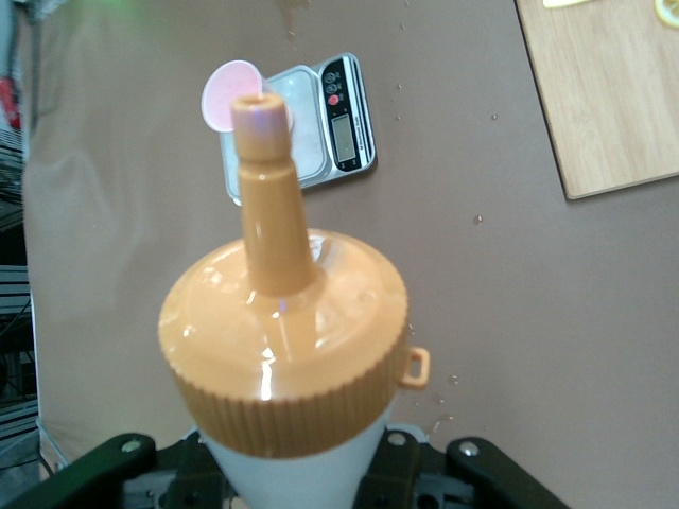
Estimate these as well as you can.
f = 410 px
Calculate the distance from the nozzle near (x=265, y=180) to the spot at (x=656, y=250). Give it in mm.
My estimate is 421 mm.
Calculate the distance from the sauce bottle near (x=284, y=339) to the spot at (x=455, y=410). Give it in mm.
My estimate is 399 mm.
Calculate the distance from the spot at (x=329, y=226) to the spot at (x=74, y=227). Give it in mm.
My estimate is 494 mm.
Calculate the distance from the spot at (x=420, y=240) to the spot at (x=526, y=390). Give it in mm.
My estimate is 189 mm.
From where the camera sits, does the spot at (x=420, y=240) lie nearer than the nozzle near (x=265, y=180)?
Nope
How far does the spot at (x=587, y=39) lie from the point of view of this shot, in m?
It's roughly 0.390 m from the lens.
